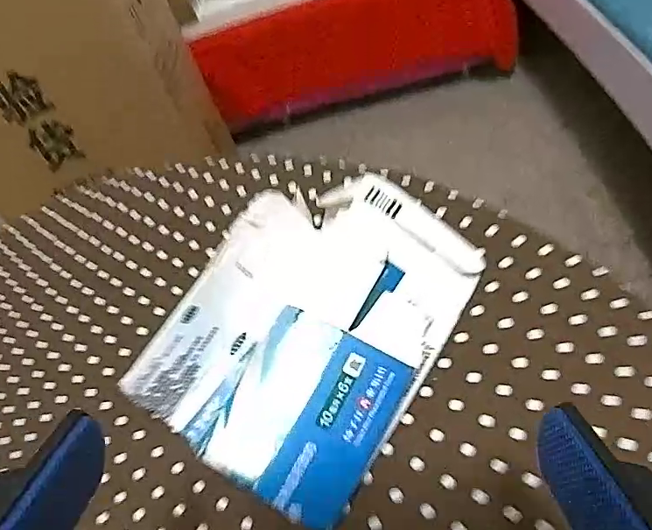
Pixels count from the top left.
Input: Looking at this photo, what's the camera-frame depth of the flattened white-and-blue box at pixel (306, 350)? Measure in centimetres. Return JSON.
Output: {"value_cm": 16.7}
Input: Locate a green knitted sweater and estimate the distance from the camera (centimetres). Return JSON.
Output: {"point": null, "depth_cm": null}
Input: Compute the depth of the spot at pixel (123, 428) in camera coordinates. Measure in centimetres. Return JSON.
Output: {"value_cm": 20.0}
